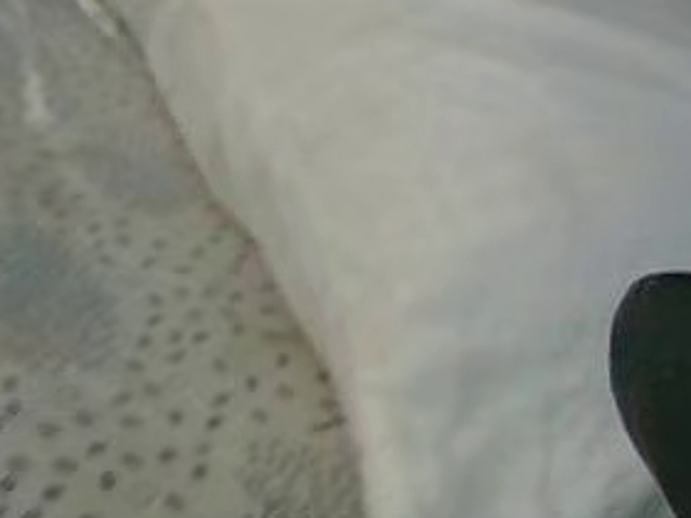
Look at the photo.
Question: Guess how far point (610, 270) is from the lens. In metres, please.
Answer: Approx. 0.317 m

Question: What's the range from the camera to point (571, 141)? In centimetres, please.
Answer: Approx. 34.7 cm

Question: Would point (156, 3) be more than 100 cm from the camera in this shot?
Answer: No

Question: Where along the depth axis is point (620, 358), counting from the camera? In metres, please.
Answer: Approx. 0.108 m

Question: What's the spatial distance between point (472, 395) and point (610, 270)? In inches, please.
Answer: Approx. 2.4 in

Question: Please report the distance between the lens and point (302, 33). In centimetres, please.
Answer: Approx. 43.9 cm

